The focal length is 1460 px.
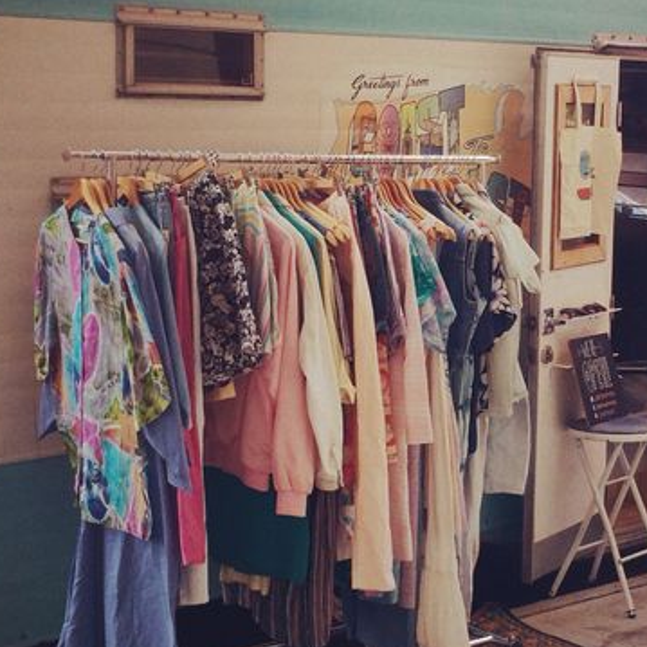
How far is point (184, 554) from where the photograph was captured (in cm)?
443

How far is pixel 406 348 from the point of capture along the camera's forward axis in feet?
15.7

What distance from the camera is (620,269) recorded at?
8.26m

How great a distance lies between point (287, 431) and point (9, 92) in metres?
1.35

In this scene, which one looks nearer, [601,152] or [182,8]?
[182,8]

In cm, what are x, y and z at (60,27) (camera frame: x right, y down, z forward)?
(-83, -93, 467)

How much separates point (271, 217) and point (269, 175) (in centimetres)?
71

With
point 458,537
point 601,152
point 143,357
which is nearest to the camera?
point 143,357

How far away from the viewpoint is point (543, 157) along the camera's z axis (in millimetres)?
5925

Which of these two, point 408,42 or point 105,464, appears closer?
point 105,464

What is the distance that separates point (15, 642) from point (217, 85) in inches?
77.4

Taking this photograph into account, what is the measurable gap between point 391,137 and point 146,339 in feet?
5.66

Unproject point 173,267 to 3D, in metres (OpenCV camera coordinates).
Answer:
(-0.45, -0.17, 4.43)

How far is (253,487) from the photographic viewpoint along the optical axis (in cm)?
462

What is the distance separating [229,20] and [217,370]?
134cm

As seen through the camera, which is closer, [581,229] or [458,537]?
[458,537]

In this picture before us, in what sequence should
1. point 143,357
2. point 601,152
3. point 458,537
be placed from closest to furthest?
point 143,357 < point 458,537 < point 601,152

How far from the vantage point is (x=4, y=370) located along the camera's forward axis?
4638 mm

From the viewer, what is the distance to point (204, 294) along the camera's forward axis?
14.5ft

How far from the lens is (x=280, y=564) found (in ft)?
15.3

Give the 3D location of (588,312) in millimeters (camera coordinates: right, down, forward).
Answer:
(1133, -46, 6194)

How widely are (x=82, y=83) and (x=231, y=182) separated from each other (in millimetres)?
597

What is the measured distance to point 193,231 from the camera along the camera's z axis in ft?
14.5
